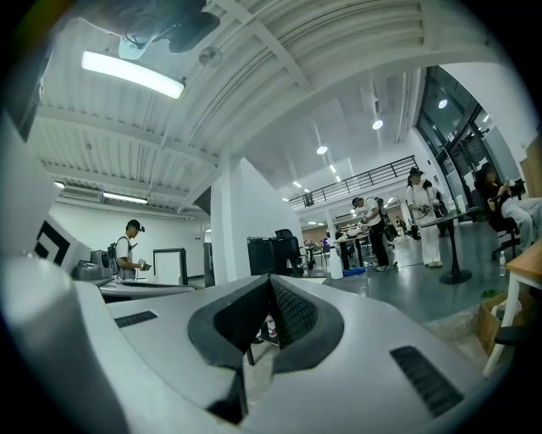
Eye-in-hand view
<question>Tell me the distance from the viewpoint to the point at (x=345, y=202). Give it in m. Answer in JSON.</question>
<answer>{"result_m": 5.47}</answer>
<question>Which is at less depth: the point at (x=160, y=167) or the point at (x=375, y=281)? Answer in JSON.</question>
<answer>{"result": "point at (x=375, y=281)"}</answer>
<question>So how far away from us is the point at (x=301, y=107) in this picture (m)? Answer in JSON.</question>
<answer>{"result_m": 1.23}</answer>
